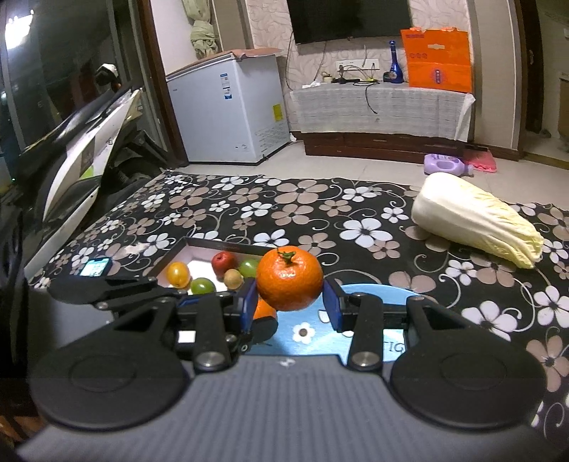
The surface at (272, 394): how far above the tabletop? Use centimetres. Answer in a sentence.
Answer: Its height is 18.7 centimeters.
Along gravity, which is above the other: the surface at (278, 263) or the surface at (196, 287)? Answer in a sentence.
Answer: The surface at (278, 263) is higher.
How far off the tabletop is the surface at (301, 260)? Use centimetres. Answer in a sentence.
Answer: Its height is 14.7 centimeters.
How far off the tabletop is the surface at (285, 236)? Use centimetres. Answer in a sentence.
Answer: It's 0.0 centimeters up.
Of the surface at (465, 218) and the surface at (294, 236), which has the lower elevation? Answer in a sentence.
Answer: It's the surface at (294, 236).
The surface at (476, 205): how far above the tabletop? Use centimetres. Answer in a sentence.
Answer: It's 6.8 centimeters up.
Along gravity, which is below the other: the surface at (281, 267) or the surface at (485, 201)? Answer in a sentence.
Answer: It's the surface at (485, 201).
